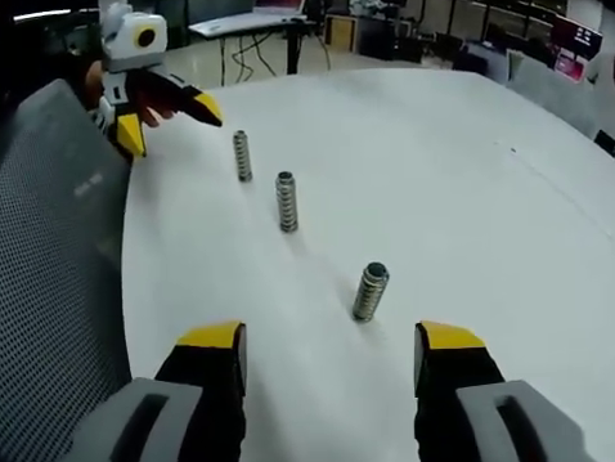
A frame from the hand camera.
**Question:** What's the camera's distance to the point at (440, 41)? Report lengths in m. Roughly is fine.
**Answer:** Roughly 3.29 metres from the viewpoint.

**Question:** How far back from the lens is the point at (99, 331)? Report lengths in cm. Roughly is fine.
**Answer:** Looks like 17 centimetres.

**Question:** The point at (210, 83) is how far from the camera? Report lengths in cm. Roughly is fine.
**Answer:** I'd say 247 centimetres.

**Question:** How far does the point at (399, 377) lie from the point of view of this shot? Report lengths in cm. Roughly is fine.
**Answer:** 16 centimetres from the camera.

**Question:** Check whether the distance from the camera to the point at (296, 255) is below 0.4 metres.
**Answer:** Yes.

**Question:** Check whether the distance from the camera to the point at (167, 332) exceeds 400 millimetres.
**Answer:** No.

